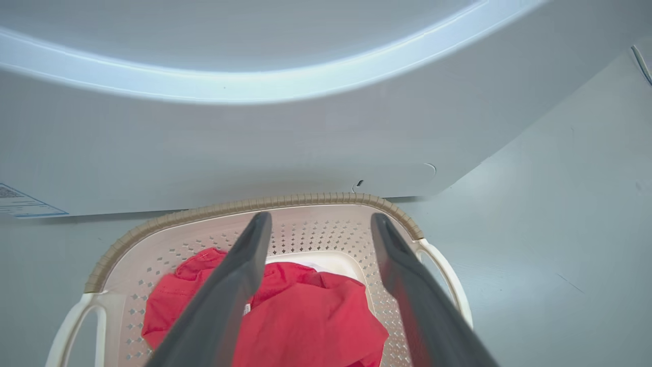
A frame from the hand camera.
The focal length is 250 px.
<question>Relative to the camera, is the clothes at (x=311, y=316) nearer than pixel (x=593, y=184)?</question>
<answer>Yep</answer>
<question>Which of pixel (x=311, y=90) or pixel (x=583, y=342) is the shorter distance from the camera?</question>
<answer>pixel (x=311, y=90)</answer>
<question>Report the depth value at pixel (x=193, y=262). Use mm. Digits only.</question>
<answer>246</answer>
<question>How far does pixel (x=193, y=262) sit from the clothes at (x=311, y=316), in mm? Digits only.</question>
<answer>130</answer>
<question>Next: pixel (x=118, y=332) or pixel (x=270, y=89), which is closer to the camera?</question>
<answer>pixel (x=270, y=89)</answer>
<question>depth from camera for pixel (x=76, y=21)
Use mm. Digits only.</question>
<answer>116</answer>
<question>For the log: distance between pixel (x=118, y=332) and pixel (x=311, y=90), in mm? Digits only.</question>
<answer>244</answer>
